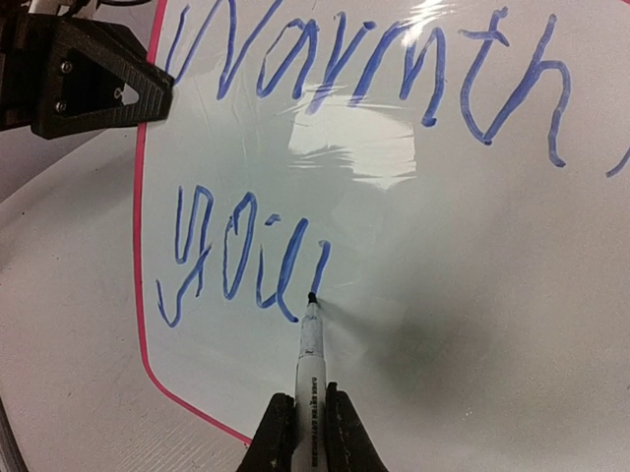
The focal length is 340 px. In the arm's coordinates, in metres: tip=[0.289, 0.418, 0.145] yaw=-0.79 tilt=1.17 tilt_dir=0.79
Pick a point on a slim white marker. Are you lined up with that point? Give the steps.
Slim white marker: at (309, 354)
Spot straight below the gripper: (314, 406)
Gap right in the image ≈ -0.001 m
Gap up in the image ≈ 0.018 m
Image right, in the arm's axes = (cos(yaw), sin(yaw)) = (cos(-0.79), sin(-0.79)) = (0.704, -0.710)
Image up, in the arm's axes = (-sin(yaw), cos(yaw)) = (0.710, 0.704)
Move = gap right × image right + gap up × image up = -0.001 × (0.704, -0.710) + 0.018 × (0.710, 0.704) = (0.012, 0.013) m
New position = tip + move = (0.289, 0.418) + (0.012, 0.013) = (0.301, 0.431) m
Distance to move = √(0.012² + 0.013²) = 0.018 m
Lined up (within 0.02 m)? 0.018 < 0.02, so yes
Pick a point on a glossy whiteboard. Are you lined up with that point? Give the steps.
Glossy whiteboard: at (472, 295)
Spot straight below the gripper: (314, 406)
Gap right in the image ≈ 0.060 m
Gap up in the image ≈ 0.035 m
Image right, in the arm's axes = (cos(yaw), sin(yaw)) = (cos(-0.79), sin(-0.79)) = (0.704, -0.710)
Image up, in the arm's axes = (-sin(yaw), cos(yaw)) = (0.710, 0.704)
Move = gap right × image right + gap up × image up = 0.060 × (0.704, -0.710) + 0.035 × (0.710, 0.704) = (0.067, -0.018) m
New position = tip + move = (0.289, 0.418) + (0.067, -0.018) = (0.356, 0.400) m
Distance to move = √(0.067² + (-0.018)²) = 0.069 m
Lined up (within 0.02 m)? 0.069 ≥ 0.02, so no
